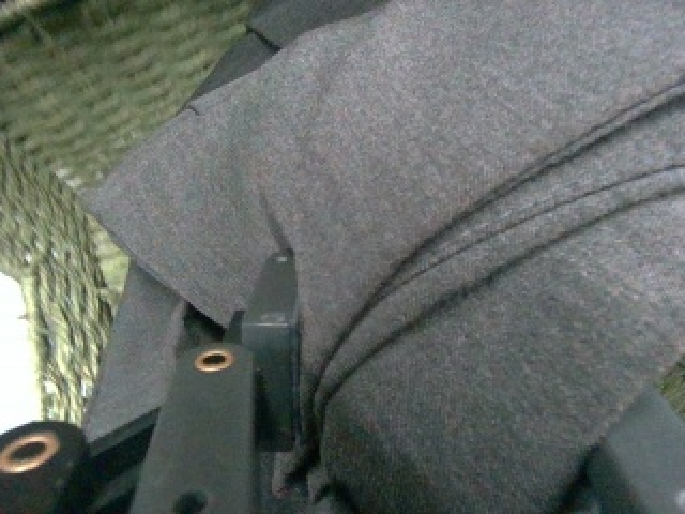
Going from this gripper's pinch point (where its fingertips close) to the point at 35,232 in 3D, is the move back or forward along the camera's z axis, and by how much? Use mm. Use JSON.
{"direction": "forward", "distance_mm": 102}

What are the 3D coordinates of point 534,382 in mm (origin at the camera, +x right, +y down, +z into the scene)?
(26, 17, 63)

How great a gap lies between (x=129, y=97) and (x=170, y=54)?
0.032 m

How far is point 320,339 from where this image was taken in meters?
0.081

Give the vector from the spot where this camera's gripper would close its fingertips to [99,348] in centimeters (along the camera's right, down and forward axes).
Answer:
(-11.9, 3.6, 10.1)

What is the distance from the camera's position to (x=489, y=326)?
0.067m

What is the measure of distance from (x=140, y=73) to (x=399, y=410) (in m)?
0.231

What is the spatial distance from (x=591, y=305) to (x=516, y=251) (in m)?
0.012

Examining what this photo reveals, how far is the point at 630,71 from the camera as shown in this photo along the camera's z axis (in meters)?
0.064

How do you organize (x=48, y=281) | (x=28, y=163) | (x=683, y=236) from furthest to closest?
(x=28, y=163) > (x=48, y=281) > (x=683, y=236)

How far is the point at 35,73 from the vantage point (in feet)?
0.704

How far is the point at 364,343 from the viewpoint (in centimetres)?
7.4

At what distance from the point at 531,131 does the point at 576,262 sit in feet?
0.064

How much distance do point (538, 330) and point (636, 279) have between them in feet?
0.046

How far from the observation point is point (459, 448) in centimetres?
6.6

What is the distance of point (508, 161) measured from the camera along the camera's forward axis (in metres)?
0.067

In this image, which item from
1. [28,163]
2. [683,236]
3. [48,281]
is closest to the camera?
[683,236]

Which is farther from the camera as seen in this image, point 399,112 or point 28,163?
point 28,163

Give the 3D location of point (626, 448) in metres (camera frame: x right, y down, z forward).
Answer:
(0.035, 0.024, 0.058)

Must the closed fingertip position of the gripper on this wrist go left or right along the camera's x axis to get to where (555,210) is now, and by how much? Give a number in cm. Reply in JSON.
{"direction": "right", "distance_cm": 2.2}

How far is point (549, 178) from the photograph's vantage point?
65 mm

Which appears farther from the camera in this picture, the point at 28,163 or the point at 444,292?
the point at 28,163

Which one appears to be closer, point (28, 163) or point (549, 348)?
point (549, 348)

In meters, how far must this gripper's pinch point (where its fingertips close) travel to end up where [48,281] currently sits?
0.167

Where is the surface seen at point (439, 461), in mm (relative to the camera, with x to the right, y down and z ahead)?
(14, 30, 68)

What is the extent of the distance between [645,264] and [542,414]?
24 mm

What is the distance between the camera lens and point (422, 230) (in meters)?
0.072
